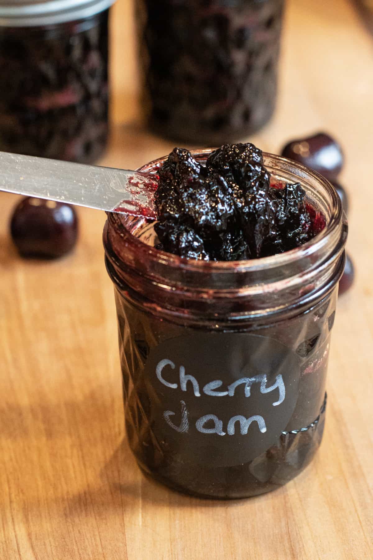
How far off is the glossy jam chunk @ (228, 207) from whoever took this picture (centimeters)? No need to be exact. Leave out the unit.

29

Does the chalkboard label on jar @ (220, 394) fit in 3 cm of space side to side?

No

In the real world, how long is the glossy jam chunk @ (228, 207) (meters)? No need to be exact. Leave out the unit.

0.05

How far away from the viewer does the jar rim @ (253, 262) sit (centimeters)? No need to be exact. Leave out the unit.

28

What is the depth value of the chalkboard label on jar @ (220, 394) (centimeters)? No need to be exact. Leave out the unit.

30

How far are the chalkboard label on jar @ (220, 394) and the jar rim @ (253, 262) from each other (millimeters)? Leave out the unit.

45

